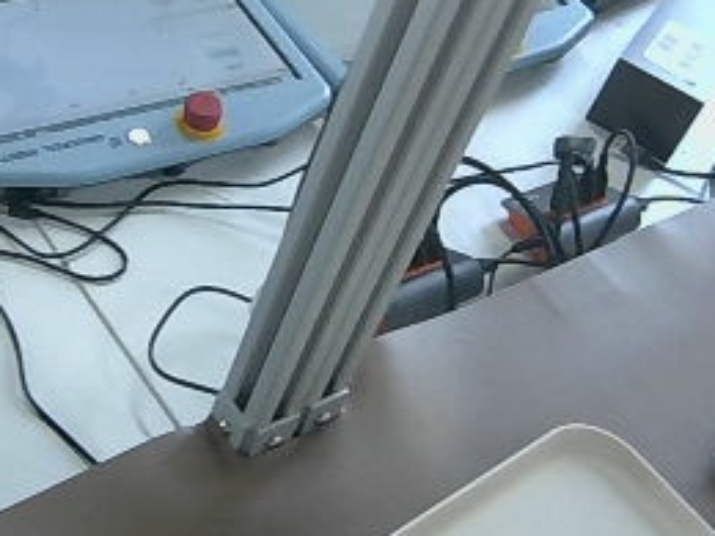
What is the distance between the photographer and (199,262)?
869 millimetres

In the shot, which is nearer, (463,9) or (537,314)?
(463,9)

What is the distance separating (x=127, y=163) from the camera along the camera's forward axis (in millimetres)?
867

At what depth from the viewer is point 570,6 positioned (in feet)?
3.84

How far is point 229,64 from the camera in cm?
97.3

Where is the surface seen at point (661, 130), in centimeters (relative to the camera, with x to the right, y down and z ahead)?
(25.4, -11.6, 109.6)

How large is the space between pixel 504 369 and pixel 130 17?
431 mm

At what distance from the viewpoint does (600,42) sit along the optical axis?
1.21m

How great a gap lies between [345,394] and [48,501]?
160 mm

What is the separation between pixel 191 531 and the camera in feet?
1.98

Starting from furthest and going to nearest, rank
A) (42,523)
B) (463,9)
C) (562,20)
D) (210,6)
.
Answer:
1. (562,20)
2. (210,6)
3. (42,523)
4. (463,9)

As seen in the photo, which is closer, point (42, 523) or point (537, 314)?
point (42, 523)

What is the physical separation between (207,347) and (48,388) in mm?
109

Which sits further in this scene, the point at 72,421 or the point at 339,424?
the point at 72,421

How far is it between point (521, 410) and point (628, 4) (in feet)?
2.18

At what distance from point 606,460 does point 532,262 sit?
0.25 metres

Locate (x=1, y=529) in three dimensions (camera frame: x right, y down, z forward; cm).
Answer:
(-16.2, 11.9, 57.5)

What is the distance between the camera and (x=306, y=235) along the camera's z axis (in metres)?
0.55

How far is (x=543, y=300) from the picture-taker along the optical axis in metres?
0.79

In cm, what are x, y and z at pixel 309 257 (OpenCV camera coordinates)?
(-2.1, -0.5, 55.3)

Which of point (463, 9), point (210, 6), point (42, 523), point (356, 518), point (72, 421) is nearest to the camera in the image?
point (463, 9)

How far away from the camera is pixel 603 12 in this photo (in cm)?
124.4

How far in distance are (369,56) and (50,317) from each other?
0.39 meters
